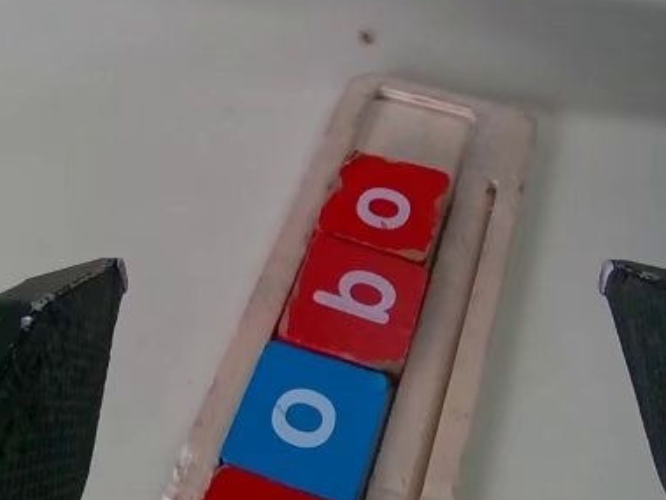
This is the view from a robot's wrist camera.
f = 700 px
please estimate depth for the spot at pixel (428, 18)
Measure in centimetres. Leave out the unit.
24.0
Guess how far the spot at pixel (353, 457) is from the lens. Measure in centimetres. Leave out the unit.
15.1
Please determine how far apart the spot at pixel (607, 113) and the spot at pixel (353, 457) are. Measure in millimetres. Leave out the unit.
141
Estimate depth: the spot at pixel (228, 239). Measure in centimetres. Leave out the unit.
19.1
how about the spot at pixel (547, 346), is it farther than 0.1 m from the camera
yes
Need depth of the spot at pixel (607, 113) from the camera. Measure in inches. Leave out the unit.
8.8
